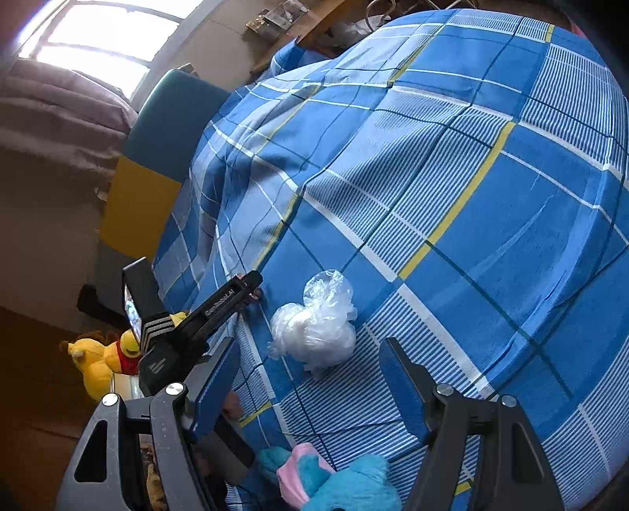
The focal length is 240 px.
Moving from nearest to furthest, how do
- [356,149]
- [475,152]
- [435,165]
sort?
[475,152], [435,165], [356,149]

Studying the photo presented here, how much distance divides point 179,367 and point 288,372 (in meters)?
0.109

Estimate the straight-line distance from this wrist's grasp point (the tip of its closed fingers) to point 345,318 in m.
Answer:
0.043

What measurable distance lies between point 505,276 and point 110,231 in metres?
1.163

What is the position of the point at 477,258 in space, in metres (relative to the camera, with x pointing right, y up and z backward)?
(0.108, 0.011, -0.128)

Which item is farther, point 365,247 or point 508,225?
point 365,247

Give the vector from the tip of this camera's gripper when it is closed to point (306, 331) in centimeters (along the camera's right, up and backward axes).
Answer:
(-0.3, -0.5, -4.6)

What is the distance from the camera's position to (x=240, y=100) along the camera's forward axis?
60.0 cm

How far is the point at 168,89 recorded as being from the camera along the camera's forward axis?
0.558 meters

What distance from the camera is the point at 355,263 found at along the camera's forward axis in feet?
0.663

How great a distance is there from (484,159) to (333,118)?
0.678 ft

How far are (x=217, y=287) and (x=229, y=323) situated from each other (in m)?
0.082

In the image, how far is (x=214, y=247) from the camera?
48.0 cm

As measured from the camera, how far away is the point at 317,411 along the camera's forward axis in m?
0.189

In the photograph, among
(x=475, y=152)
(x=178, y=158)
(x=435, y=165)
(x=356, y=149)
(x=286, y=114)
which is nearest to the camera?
(x=475, y=152)

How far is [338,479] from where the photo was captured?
118 millimetres

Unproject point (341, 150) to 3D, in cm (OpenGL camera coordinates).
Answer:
(3.6, 13.8, -24.2)

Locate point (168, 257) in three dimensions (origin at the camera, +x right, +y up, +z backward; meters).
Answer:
(-0.445, 0.057, -0.675)

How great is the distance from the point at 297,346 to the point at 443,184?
168 mm

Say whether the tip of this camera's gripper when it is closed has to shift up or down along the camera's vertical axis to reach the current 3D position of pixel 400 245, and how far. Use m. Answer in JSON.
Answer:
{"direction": "up", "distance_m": 0.059}

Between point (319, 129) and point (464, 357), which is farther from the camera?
point (319, 129)

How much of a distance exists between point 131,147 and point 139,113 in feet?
0.479

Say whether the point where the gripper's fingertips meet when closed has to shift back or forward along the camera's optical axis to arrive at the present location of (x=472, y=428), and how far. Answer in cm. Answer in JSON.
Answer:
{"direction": "back", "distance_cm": 7.4}

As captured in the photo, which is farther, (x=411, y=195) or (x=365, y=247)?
(x=365, y=247)

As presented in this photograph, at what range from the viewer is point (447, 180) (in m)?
0.152

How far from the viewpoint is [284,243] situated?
0.277 meters

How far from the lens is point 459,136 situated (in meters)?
0.144
